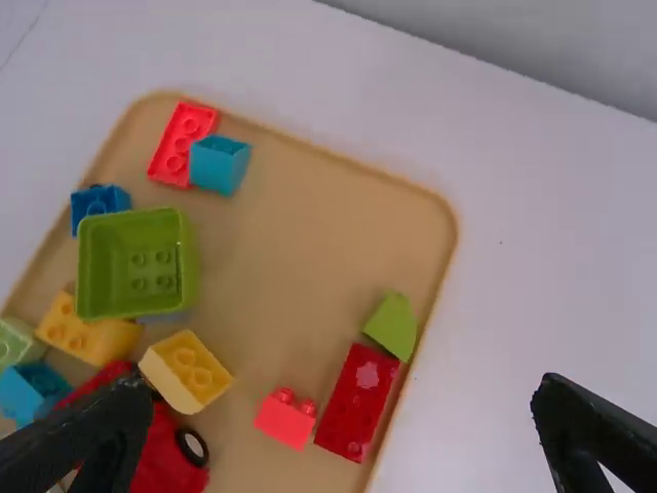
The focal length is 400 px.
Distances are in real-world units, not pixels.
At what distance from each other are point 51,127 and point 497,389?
384 millimetres

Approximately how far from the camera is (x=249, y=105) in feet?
1.043

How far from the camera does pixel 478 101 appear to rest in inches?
12.59

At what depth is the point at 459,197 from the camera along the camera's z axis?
0.299 metres

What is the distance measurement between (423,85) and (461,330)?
0.195 metres

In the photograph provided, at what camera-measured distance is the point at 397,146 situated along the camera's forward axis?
0.309 m

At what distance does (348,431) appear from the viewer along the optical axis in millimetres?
238

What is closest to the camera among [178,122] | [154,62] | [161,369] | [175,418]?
[161,369]

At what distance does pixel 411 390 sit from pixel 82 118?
1.059ft

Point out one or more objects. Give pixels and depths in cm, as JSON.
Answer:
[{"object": "red brick", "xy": [357, 404], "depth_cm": 24.1}]

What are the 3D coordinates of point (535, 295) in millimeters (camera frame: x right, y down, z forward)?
(139, 32, 280)

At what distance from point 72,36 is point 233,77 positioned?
144 millimetres

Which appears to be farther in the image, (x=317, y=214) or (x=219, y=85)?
(x=219, y=85)

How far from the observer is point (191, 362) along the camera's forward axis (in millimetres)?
245

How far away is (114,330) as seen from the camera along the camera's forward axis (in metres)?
0.253

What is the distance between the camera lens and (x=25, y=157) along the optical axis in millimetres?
307

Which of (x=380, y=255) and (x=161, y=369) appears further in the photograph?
(x=380, y=255)

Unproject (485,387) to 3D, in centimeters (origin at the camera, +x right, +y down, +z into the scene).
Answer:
(9.8, 9.1, 26.5)
